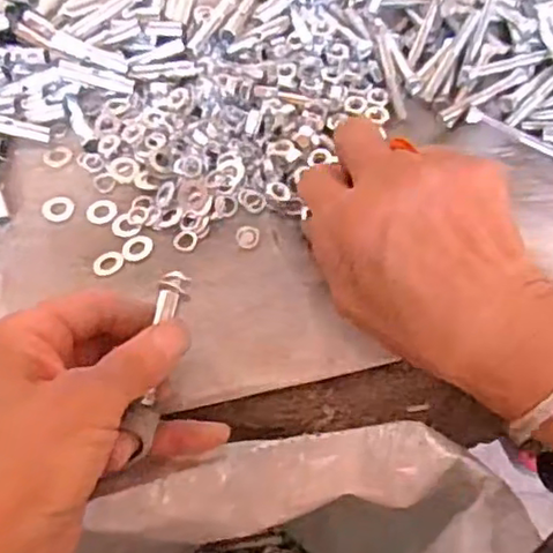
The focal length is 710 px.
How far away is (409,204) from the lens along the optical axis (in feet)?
0.913

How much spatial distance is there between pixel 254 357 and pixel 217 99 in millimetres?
151

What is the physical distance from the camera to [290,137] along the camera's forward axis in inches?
14.90

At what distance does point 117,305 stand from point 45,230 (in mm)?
103

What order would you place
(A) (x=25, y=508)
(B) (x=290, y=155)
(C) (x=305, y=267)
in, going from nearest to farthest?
(A) (x=25, y=508) → (C) (x=305, y=267) → (B) (x=290, y=155)

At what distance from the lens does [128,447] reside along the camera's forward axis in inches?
10.45

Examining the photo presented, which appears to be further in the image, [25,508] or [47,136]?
[47,136]

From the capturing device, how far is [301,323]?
32.7 centimetres

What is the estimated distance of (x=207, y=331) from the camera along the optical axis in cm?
32.3

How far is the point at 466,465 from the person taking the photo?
294 mm

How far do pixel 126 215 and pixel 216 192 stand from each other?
49 millimetres

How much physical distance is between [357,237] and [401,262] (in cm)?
2.0

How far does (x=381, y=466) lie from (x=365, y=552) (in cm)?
12.1

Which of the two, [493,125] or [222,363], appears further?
[493,125]

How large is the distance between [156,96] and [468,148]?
0.172 metres

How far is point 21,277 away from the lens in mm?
351

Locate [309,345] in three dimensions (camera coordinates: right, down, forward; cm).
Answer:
(1.5, 3.1, 32.3)

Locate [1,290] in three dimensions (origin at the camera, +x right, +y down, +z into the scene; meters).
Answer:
(-0.134, 0.007, 0.348)

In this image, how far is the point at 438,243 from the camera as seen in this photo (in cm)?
27.8

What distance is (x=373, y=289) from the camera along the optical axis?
288 millimetres

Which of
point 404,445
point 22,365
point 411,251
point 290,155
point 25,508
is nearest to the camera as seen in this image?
point 25,508

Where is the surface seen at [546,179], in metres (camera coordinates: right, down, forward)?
(0.138, -0.049, 0.366)

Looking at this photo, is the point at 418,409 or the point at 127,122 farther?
the point at 127,122
